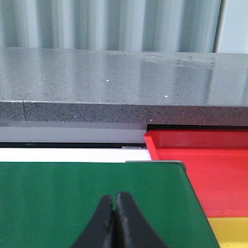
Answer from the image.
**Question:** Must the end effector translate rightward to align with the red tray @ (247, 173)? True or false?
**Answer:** True

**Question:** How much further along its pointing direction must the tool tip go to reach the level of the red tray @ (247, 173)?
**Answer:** 33.9 centimetres

